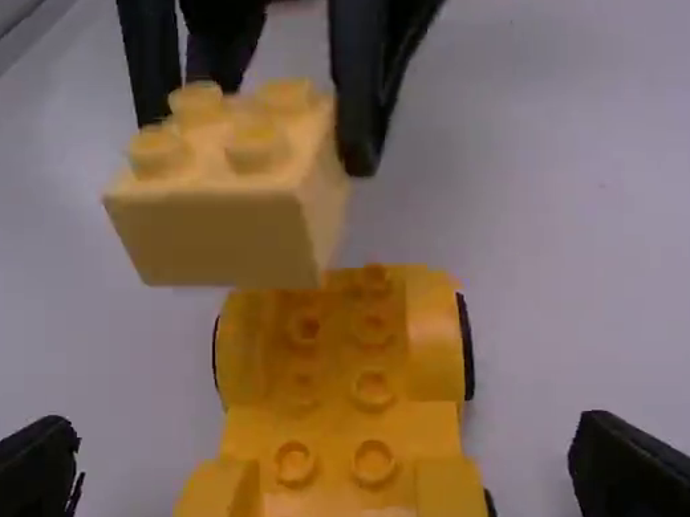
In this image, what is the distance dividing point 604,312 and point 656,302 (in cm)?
1.5

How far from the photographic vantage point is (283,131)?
0.250 ft

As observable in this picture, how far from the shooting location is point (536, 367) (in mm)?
140

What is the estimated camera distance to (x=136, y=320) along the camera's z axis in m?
0.170

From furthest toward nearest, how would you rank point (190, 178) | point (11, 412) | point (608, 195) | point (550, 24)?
point (550, 24), point (608, 195), point (11, 412), point (190, 178)

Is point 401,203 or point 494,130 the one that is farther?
point 494,130

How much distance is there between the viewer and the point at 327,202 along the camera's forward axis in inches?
3.31

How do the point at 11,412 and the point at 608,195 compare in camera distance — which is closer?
the point at 11,412

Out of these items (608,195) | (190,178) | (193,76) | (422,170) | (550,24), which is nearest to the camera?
(190,178)

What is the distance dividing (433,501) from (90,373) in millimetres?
120

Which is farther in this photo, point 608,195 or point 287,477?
point 608,195

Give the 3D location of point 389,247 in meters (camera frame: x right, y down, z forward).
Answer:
(0.015, -0.004, 0.178)

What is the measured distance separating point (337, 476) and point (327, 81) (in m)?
0.214

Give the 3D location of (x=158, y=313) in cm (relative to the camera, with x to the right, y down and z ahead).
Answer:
(-6.2, 1.8, 17.0)

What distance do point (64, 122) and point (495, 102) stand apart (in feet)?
0.735

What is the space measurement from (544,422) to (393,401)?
0.047 meters

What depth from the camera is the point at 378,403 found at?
0.342 ft

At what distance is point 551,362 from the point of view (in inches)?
5.54

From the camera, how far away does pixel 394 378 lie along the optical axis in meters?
0.110

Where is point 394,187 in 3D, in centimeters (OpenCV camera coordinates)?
(1.9, -2.7, 20.0)

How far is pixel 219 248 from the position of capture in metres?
0.080

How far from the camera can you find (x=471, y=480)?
8.2 cm

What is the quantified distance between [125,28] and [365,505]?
0.325 ft
